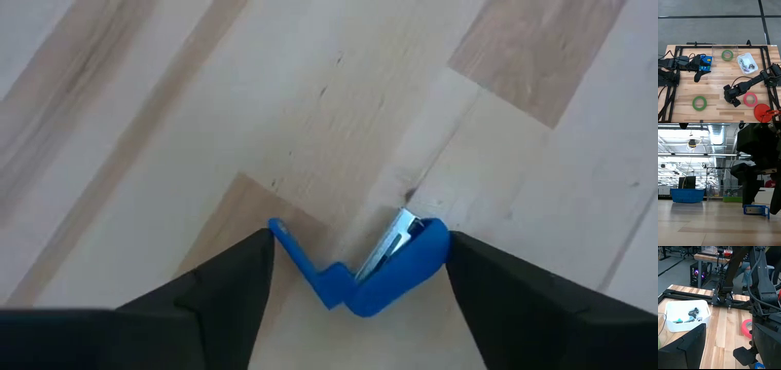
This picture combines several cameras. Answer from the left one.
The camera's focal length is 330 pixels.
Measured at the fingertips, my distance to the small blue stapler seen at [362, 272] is 0.010m.
